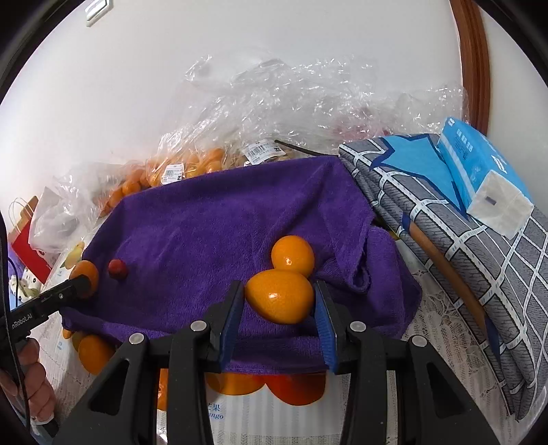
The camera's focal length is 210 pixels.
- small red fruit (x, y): <118, 269>
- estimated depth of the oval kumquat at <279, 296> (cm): 10.1
